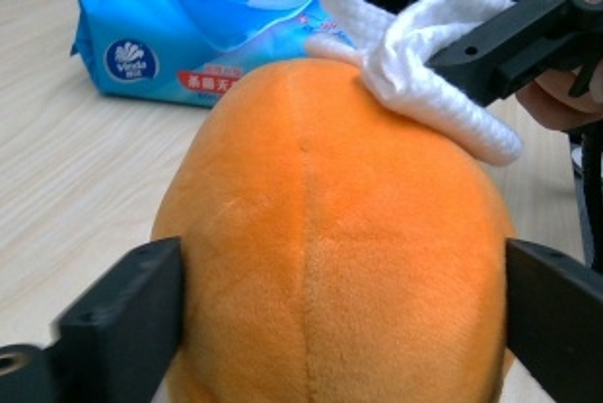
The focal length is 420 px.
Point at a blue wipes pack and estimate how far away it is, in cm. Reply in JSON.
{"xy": [170, 51], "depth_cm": 27.6}
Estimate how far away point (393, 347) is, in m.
0.069
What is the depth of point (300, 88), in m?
0.086
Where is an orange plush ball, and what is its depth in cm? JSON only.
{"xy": [333, 209], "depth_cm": 7.4}
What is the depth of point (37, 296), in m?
0.192
